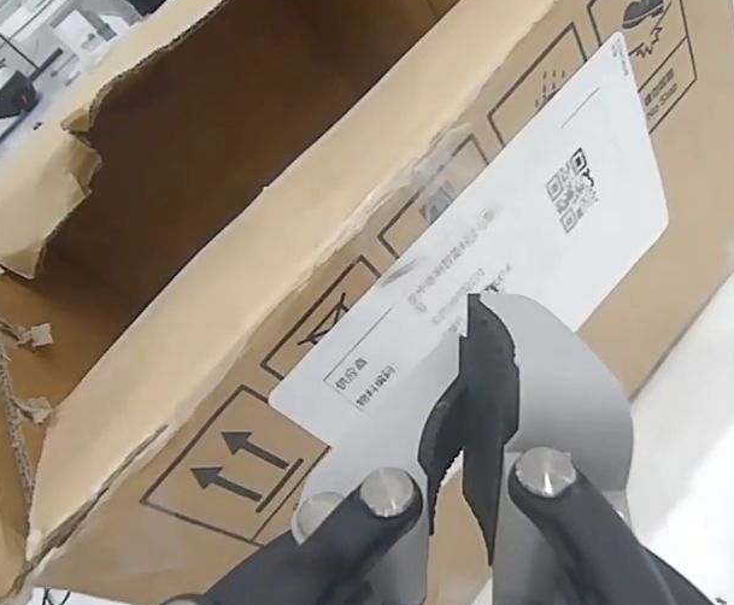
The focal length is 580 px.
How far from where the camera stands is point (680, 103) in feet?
0.550

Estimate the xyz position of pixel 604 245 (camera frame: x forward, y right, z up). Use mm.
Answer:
(176, 73, 18)

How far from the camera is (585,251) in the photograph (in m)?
0.172

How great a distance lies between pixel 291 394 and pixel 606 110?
0.113 m

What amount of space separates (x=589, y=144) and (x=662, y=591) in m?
0.125

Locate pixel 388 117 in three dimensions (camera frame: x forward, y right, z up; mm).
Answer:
(152, 5, 47)

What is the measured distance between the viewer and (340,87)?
364mm

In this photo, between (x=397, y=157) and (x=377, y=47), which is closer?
(x=397, y=157)

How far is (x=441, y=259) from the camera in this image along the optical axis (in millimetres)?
142

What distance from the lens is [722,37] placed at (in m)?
0.167

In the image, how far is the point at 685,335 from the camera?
0.740 feet

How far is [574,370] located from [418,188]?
0.194 feet

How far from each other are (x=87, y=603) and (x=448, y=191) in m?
1.543

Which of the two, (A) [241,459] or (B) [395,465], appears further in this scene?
(A) [241,459]

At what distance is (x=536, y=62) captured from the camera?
5.34 inches

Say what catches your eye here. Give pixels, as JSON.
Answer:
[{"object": "white rectangular label", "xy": [495, 234]}]

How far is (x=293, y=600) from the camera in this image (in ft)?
0.228

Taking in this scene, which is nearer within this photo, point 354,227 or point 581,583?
point 581,583
